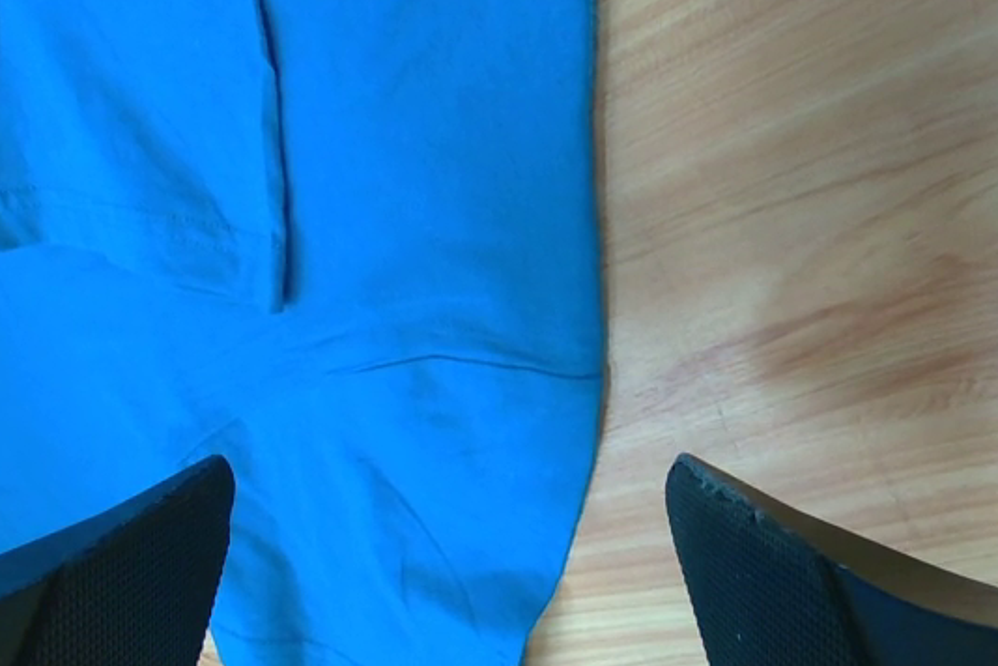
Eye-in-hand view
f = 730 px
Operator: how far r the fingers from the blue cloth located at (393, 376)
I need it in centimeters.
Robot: 8cm
